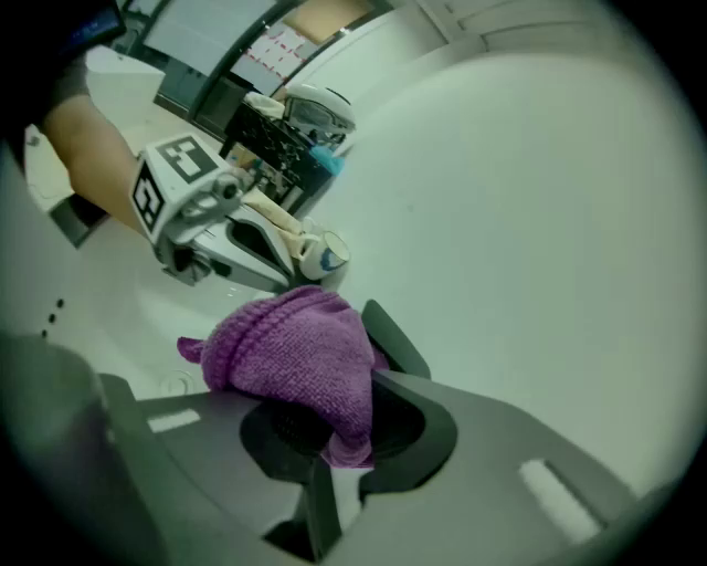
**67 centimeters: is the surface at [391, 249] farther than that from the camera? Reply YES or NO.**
NO

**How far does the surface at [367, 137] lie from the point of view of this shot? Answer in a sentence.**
The distance between the camera and the surface at [367, 137] comes out to 78.6 centimeters.

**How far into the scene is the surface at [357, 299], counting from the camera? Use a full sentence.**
The distance between the lens and the surface at [357, 299] is 28.8 centimeters.

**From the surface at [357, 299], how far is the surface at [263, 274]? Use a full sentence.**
distance from the surface at [357, 299] to the surface at [263, 274] is roughly 17.0 centimeters

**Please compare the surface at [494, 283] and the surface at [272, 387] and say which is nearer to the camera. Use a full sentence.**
Comparing the surface at [494, 283] with the surface at [272, 387], the nearer to the camera is the surface at [272, 387].

